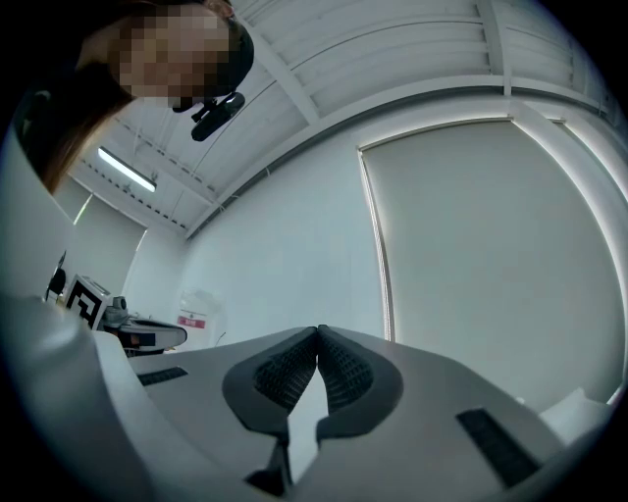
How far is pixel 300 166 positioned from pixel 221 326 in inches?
61.72

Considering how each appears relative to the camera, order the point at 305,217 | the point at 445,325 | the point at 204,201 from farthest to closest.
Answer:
the point at 204,201 > the point at 305,217 > the point at 445,325

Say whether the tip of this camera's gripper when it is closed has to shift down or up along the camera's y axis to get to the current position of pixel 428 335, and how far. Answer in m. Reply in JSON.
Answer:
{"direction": "down", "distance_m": 0.288}

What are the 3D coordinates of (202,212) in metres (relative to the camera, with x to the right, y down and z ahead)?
(-2.463, -0.843, 2.715)

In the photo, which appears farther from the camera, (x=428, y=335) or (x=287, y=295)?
(x=287, y=295)

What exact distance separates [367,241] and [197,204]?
3381 millimetres

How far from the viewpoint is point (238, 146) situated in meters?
1.572

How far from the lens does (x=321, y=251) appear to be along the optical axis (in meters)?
0.728

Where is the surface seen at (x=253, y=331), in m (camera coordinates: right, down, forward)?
(-0.339, 0.440, 0.714)

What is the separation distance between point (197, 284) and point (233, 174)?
5.421ft

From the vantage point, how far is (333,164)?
106.6cm

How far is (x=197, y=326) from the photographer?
846 mm

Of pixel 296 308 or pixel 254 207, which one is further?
pixel 254 207

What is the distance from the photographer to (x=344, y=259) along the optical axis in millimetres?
637

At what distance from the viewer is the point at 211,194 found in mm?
2210

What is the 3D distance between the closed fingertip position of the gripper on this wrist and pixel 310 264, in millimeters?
618

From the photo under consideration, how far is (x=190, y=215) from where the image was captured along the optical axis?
2801mm

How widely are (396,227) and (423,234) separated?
145 millimetres

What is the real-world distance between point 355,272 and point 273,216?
85.5 centimetres

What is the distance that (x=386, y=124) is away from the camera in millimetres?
1025

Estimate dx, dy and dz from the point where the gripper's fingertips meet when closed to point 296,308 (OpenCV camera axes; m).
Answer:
(-0.080, 0.207, 0.535)

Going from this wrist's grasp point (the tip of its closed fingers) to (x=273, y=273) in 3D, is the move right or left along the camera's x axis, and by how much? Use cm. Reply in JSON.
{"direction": "left", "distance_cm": 24.2}

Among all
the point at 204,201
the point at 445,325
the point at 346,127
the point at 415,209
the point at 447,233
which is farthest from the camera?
the point at 204,201

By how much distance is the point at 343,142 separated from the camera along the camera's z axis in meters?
1.160

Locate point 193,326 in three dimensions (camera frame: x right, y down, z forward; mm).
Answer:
(-882, 550, 822)

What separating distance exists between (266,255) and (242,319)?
0.433 metres

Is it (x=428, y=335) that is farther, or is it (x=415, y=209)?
(x=415, y=209)
